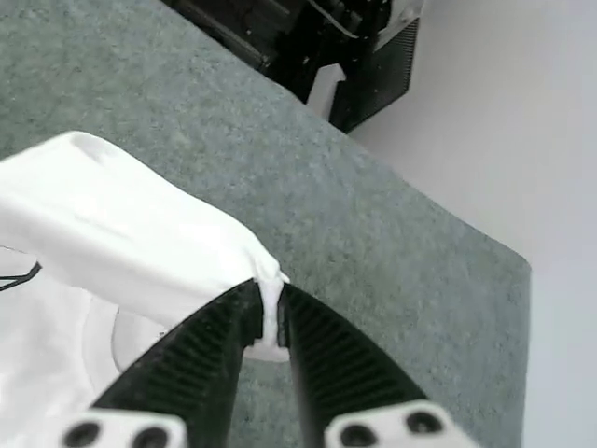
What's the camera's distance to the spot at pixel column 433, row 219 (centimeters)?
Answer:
About 47.3 centimeters
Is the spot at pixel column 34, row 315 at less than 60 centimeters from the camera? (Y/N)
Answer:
Y
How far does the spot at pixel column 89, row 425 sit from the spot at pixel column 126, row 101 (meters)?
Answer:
About 0.313 meters
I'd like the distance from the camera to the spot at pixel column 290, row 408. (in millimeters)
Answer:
About 342 millimeters
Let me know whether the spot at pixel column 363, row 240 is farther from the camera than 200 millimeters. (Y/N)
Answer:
Y
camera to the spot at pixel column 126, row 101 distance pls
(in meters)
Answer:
About 0.341 meters
